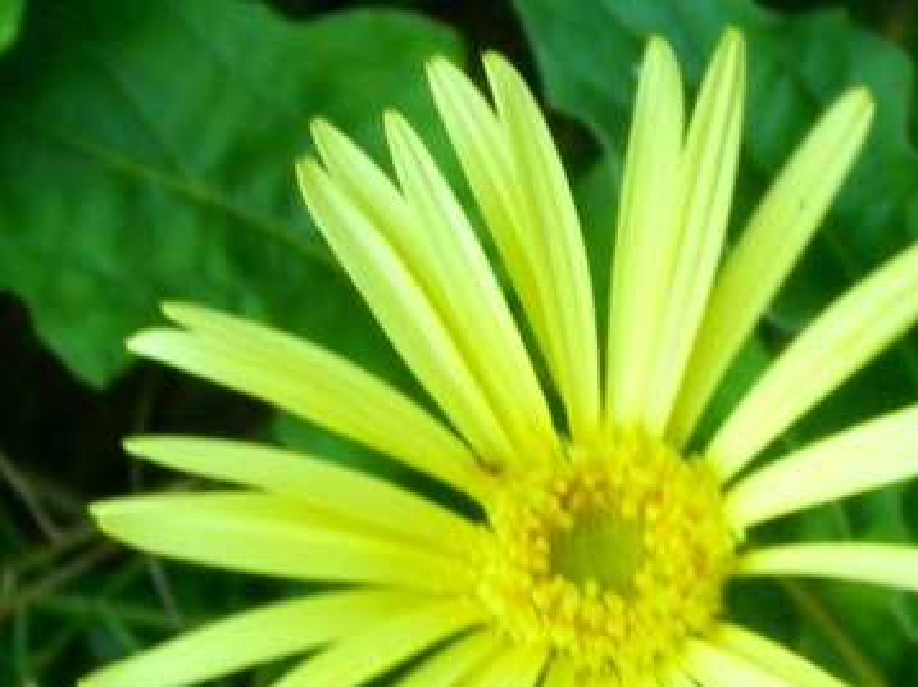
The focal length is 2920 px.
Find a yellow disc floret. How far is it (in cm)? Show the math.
Position in the image: (606, 552)
Endpoints: (475, 567), (729, 537)
Span in pixels = sqrt((729 - 475)**2 + (567 - 537)**2) = 256 px
Actual span ~ 1.5 cm
Depth = focal length * actual span / span in pixels = 2920 * 1.5 / 256 = 17.1 cm
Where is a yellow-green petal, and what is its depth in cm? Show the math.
Position in the image: (696, 224)
Endpoints: (655, 434), (732, 29)
Span in pixels = sqrt((732 - 655)**2 + (434 - 29)**2) = 412 px
Actual span ~ 2.2 cm
Depth = focal length * actual span / span in pixels = 2920 * 2.2 / 412 = 15.6 cm
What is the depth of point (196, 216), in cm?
18.9
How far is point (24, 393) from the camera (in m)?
0.212
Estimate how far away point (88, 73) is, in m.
0.188
